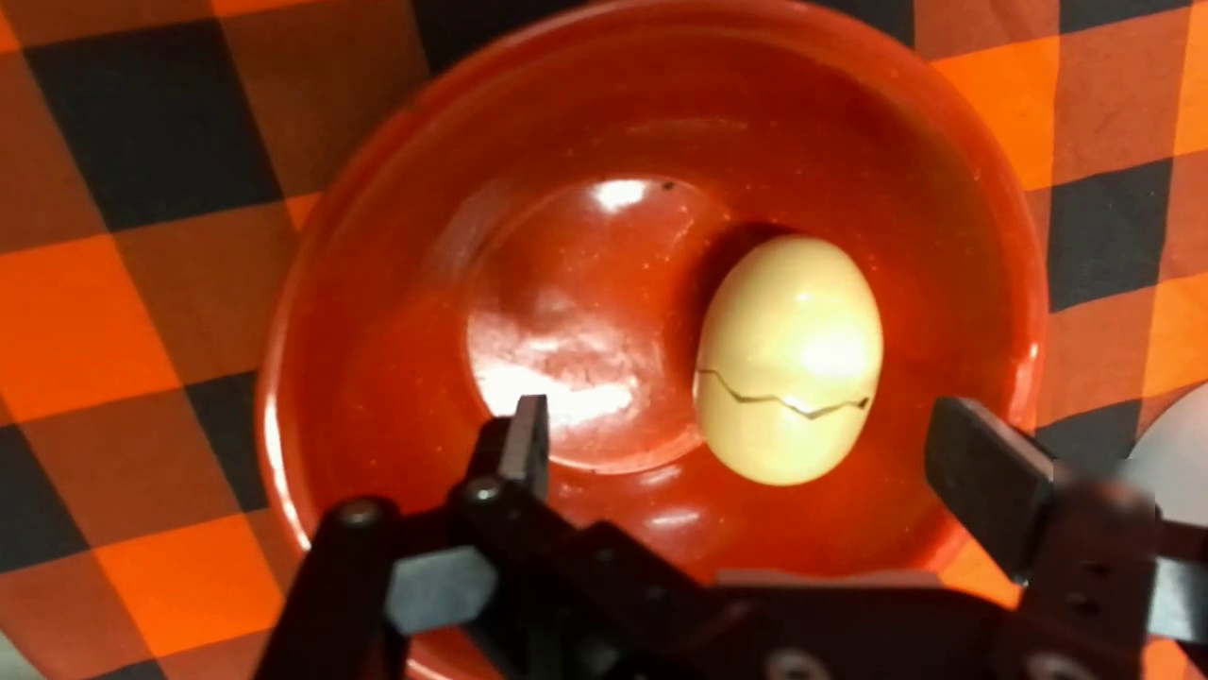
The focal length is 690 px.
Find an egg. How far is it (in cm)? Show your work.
Pixel: (788, 330)
Edge pixels: (766, 483), (812, 238)
Apparent size = √((812 - 766)² + (483 - 238)²) = 249 px
Actual size ≈ 6.2 cm
Distance = focal length · actual size / apparent size = 690 · 6.2 / 249 = 17.2 cm
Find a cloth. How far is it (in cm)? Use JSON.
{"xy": [152, 124], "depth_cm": 15.7}
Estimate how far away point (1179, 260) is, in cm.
21.8
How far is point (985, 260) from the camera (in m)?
0.151
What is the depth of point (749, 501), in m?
0.205
